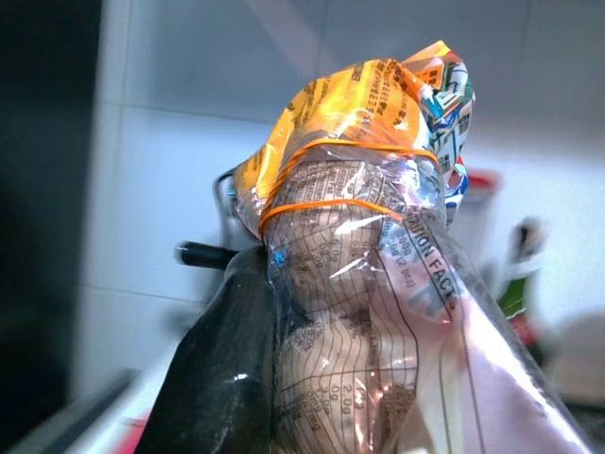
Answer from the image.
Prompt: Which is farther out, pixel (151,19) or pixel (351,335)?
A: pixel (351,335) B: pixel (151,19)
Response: B: pixel (151,19)

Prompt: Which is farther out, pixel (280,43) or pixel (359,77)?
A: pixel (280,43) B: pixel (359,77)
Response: A: pixel (280,43)

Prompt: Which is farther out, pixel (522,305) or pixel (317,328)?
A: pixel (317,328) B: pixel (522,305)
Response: B: pixel (522,305)

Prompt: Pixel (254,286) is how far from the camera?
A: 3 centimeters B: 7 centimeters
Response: B: 7 centimeters

